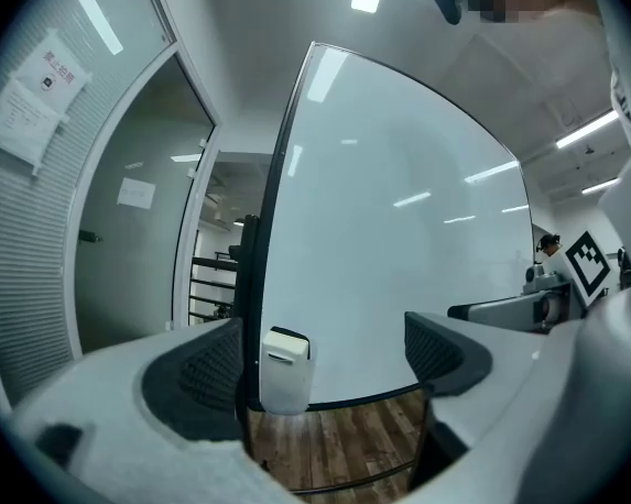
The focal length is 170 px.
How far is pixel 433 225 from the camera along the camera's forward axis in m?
0.299

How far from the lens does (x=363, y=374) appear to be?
0.260m

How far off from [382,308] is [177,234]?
1.720 metres

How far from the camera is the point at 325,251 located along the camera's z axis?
0.842ft

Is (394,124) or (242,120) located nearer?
(394,124)

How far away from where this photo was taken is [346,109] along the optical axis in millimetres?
276

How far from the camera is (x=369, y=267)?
0.269 metres

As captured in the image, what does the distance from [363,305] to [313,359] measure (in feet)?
0.394

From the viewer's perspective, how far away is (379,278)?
271mm

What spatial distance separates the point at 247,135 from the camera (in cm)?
151.5

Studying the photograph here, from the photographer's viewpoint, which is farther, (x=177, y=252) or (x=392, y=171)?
(x=177, y=252)

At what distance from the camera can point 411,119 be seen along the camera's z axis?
0.308 m

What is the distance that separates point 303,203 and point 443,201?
31.5 cm

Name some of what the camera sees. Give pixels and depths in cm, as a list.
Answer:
- eraser (286, 347): 17.9 cm

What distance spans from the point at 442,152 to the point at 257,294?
527 mm

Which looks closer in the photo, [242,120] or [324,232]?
[324,232]

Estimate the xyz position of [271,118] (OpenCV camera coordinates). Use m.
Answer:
(-0.518, -1.516, 1.530)

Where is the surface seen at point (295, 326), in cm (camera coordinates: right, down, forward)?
(-3.0, 11.3, 24.3)
